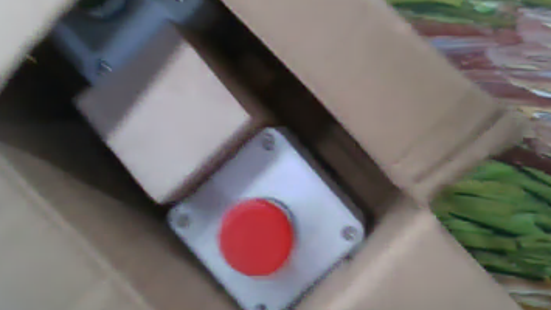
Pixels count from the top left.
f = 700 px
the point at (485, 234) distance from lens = 40 centimetres
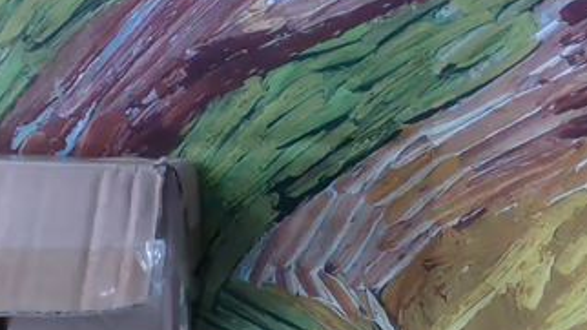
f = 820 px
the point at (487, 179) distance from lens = 44 centimetres
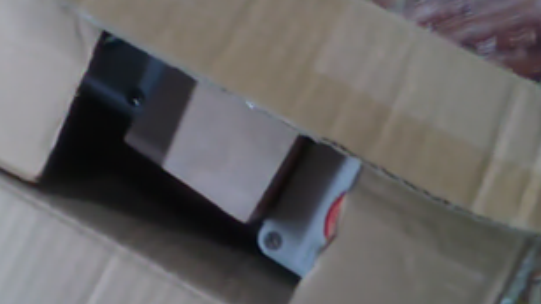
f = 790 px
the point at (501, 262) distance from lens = 25 centimetres
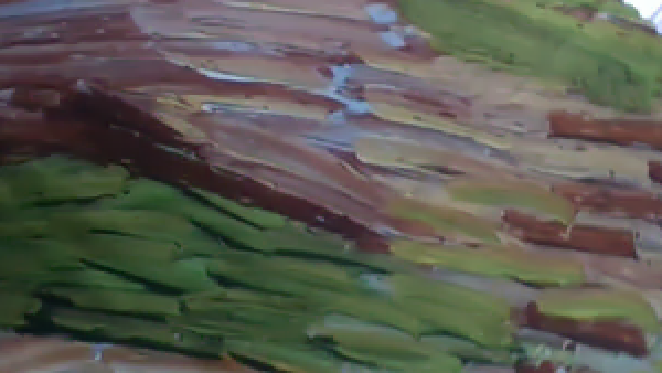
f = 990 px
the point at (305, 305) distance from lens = 37 centimetres
